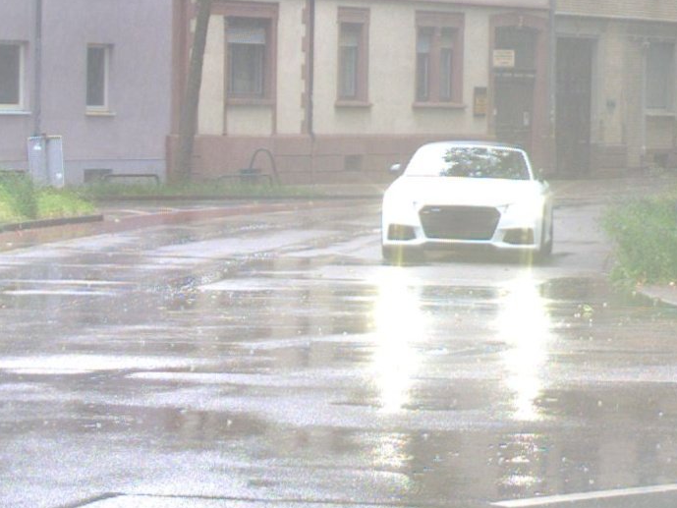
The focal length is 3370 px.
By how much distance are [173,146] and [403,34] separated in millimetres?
9548

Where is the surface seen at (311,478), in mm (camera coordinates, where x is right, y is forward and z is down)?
(-102, 13085, 860)

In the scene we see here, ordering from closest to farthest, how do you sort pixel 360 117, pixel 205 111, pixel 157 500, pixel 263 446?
pixel 157 500 → pixel 263 446 → pixel 205 111 → pixel 360 117

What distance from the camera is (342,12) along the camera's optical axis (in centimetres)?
7739

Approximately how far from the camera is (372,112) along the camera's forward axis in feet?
258

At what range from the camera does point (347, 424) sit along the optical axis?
15.5 meters

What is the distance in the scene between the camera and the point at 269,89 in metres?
75.2

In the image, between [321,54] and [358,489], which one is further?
[321,54]

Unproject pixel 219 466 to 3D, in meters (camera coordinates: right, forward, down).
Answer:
(-0.47, 13.49, 0.84)

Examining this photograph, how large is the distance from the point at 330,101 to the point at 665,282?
148 feet

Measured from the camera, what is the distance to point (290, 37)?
76.1 meters

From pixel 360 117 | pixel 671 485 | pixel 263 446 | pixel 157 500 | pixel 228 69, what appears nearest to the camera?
pixel 157 500

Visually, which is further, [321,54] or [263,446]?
[321,54]

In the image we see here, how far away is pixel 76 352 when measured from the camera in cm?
1956

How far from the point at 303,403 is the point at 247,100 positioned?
191 ft

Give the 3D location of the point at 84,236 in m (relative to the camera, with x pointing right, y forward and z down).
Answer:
(-3.58, 47.36, -0.25)

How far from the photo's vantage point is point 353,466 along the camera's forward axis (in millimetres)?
13585

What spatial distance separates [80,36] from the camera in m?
69.4

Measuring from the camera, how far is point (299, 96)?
250 feet

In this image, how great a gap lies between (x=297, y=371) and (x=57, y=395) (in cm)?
226

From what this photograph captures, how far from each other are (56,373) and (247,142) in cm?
5631

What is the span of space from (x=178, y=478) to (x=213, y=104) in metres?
55.2

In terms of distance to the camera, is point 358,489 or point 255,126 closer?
point 358,489
